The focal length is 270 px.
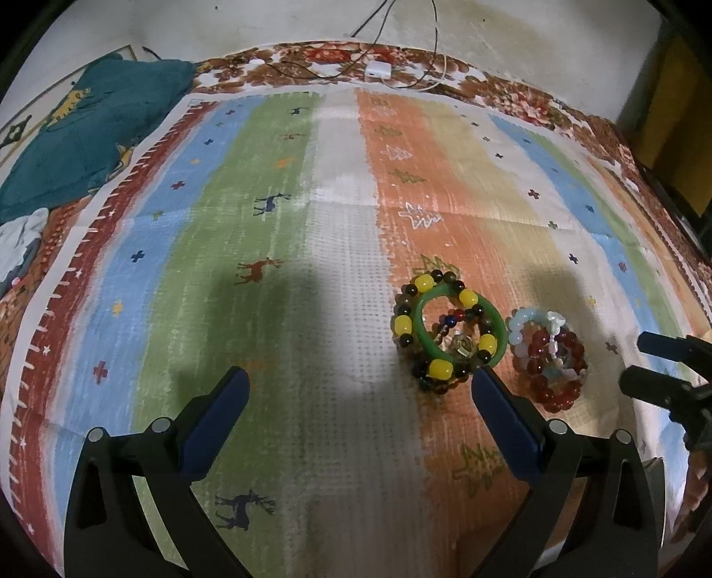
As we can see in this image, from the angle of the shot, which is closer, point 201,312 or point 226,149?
point 201,312

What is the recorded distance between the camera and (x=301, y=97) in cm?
42.4

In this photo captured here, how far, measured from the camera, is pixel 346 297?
193mm

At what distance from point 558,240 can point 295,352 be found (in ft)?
1.04

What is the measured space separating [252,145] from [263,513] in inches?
15.32

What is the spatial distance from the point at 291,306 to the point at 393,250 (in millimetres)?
96

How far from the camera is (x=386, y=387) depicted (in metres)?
0.16

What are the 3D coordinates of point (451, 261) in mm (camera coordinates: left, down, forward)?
(-78, -28, 225)

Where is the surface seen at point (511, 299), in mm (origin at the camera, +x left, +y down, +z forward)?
(-129, 5, 210)

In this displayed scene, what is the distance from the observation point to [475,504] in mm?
121

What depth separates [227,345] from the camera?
162 millimetres

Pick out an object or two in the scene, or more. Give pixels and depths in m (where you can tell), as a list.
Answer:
- floral cover (511, 98): 0.595 m
- striped mat (276, 213): 0.234 m
- teal cloth (89, 133)
- green bangle (458, 327)

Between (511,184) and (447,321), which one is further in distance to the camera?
(511,184)

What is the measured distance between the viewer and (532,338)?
184 millimetres

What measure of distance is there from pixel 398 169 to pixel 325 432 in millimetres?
282

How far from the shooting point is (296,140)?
0.32 m

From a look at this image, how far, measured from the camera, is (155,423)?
0.197 ft

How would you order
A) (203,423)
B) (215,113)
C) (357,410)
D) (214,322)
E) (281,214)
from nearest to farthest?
(203,423) < (357,410) < (214,322) < (281,214) < (215,113)
